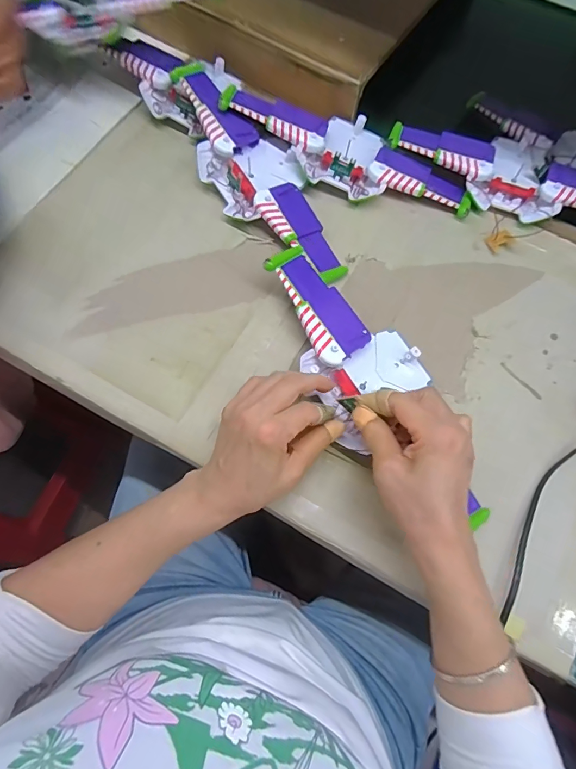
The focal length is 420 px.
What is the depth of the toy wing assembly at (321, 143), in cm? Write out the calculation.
Edge pixels: (219, 98), (469, 210)
True size: about 30.7 cm
Size in the image = sqrt((469 - 219)^2 + (210 - 98)^2) = 274 px
Distance = focal length * true size / size in the image = 420 * 30.7 / 274 = 47.1 cm
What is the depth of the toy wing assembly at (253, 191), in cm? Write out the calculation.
Edge pixels: (173, 70), (342, 278)
True size: about 29.0 cm
Size in the image = sqrt((342 - 173)^2 + (278 - 70)^2) = 268 px
Distance = focal length * true size / size in the image = 420 * 29.0 / 268 = 45.4 cm
